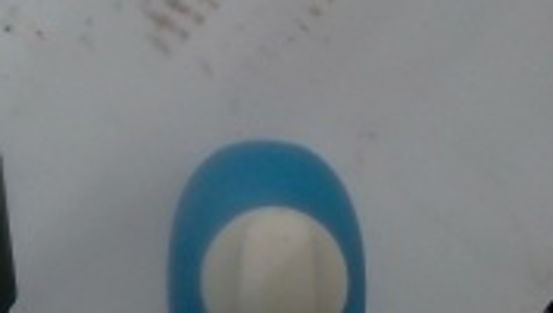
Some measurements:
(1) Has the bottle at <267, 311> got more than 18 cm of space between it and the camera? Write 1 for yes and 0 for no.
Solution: 0
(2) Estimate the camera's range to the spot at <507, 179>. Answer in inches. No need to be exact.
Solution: It's 14 in away.
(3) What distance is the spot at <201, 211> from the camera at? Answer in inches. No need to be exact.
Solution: Approximately 7 in.
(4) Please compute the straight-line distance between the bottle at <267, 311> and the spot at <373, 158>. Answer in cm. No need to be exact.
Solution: approx 21 cm
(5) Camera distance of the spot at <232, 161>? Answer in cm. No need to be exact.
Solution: The spot at <232, 161> sits about 18 cm away.
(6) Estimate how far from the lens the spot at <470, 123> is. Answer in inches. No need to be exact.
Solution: 14 in or so.
